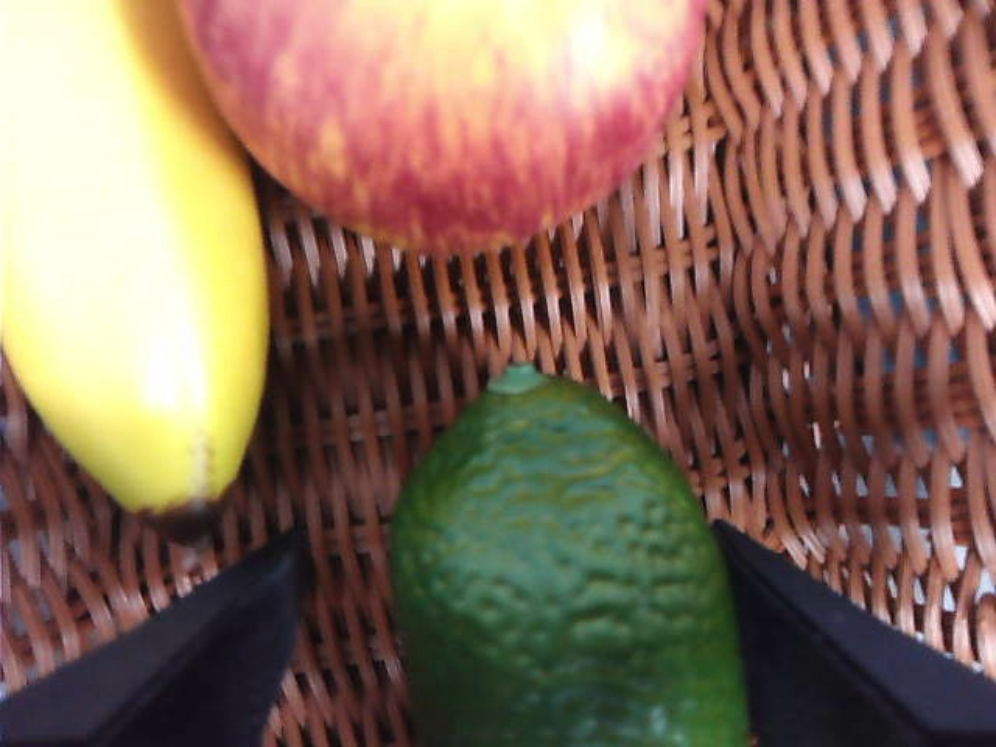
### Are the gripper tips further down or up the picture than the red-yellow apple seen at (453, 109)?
The gripper tips are further down in the picture.

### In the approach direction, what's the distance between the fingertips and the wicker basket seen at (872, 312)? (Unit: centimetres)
The wicker basket seen at (872, 312): 1.1 centimetres.

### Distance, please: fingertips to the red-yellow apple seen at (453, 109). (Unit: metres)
Roughly 0.074 metres.

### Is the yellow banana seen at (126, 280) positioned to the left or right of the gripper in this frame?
The yellow banana seen at (126, 280)? left.

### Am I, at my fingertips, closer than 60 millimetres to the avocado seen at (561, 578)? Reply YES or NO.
YES

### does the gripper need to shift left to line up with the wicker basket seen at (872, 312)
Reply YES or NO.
NO

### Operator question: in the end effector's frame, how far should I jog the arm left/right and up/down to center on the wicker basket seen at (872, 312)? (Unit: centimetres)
It's 6.0 centimetres to the right and 3.9 centimetres up in the gripper's frame.

